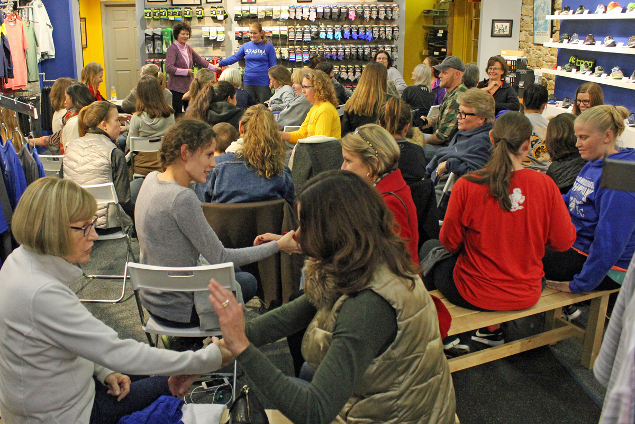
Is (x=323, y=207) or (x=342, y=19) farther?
(x=342, y=19)

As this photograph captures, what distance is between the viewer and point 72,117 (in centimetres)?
470

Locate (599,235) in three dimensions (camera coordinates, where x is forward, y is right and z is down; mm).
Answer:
(2564, 1373, 115)

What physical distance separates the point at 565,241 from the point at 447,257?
56 cm

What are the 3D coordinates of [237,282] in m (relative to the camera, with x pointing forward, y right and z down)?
(2.59, -0.39, 0.35)

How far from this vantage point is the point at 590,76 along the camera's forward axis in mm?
6887

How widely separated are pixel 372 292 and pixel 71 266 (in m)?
0.93

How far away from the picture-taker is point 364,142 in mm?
2547

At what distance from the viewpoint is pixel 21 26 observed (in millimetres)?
8617

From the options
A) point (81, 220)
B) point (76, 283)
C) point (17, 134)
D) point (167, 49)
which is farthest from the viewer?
point (167, 49)

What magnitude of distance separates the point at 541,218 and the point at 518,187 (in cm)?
19

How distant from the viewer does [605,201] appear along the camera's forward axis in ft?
8.46

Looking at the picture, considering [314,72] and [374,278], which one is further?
[314,72]

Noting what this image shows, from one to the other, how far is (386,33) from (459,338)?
847 cm

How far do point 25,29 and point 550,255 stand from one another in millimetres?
9348

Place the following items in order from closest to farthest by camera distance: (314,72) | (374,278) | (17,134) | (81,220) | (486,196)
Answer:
(374,278) → (81,220) → (486,196) → (17,134) → (314,72)

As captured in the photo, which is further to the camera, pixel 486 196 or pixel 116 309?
pixel 116 309

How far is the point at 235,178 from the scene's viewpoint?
10.2 feet

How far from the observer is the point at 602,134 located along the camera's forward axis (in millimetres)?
2762

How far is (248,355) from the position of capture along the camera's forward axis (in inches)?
53.4

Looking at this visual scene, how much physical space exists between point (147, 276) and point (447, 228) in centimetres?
138

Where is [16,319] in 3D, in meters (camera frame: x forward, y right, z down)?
(1.49, -0.85, 0.30)

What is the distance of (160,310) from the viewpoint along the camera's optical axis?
239 centimetres
